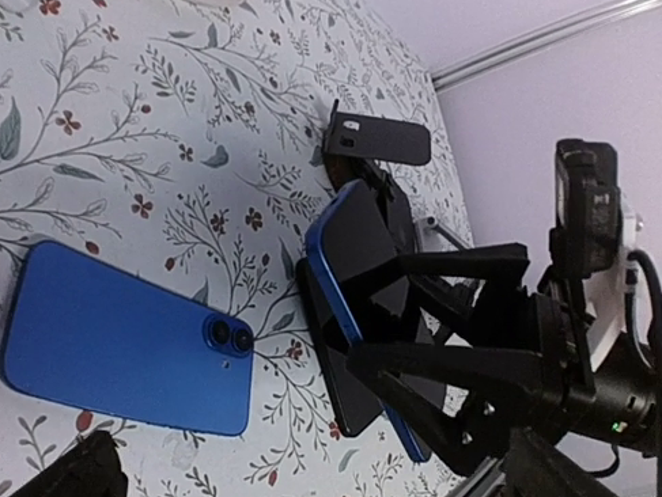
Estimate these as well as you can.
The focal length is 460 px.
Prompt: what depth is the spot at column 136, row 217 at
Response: About 23.7 cm.

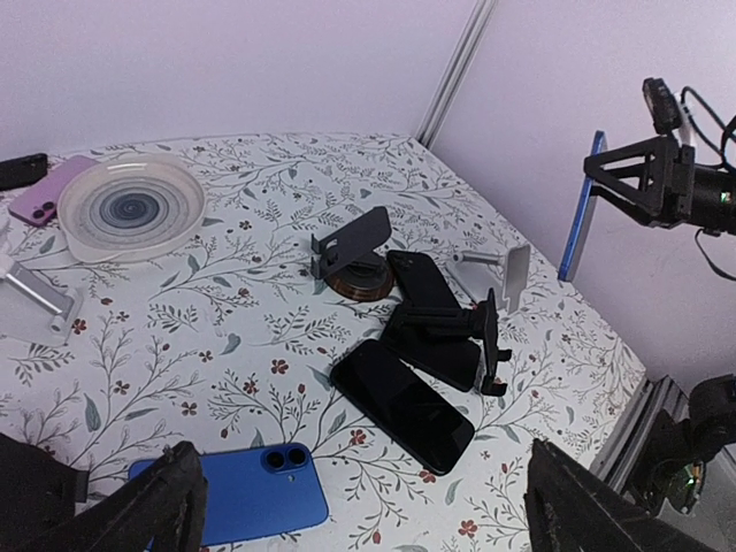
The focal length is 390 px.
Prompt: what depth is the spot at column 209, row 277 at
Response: About 39.4 cm.

